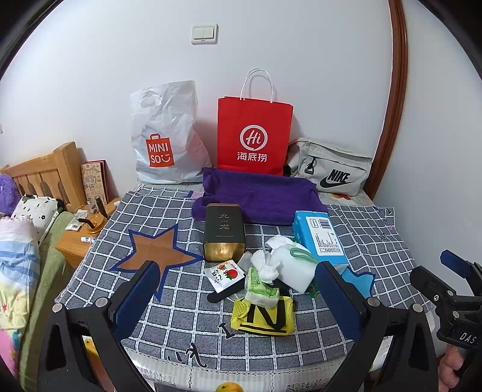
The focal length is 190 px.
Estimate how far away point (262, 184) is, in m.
0.603
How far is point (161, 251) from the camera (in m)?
0.368
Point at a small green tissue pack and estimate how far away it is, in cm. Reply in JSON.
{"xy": [261, 289], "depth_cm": 27.3}
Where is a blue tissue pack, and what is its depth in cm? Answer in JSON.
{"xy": [321, 237], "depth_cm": 36.2}
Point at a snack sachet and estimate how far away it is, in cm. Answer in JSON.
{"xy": [224, 274], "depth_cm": 32.7}
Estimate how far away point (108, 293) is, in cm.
26.2
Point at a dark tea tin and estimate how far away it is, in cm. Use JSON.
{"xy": [223, 232], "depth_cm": 34.7}
